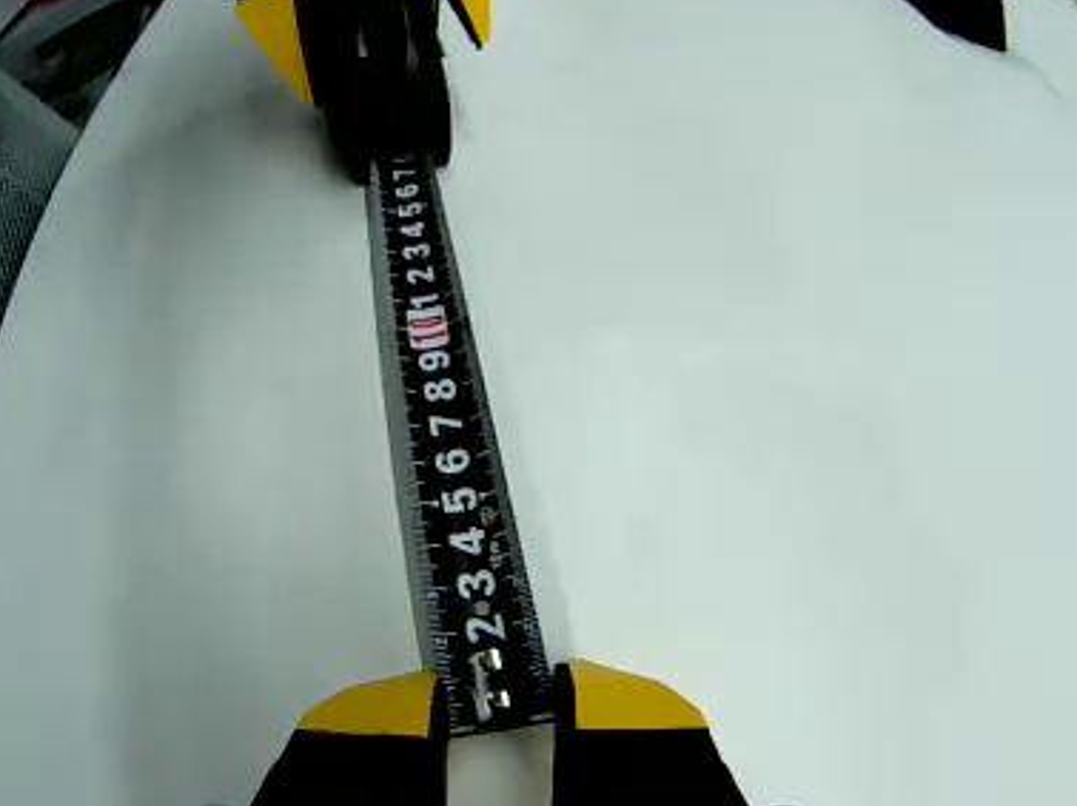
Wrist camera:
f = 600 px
Q1. Depth estimate for the tape measure, please. A rough figure will do. Say it as you would aloud.
A1. Twelve centimetres

Q2. Can the hand, opened 1 centimetre, get around the tape measure?
A2. No

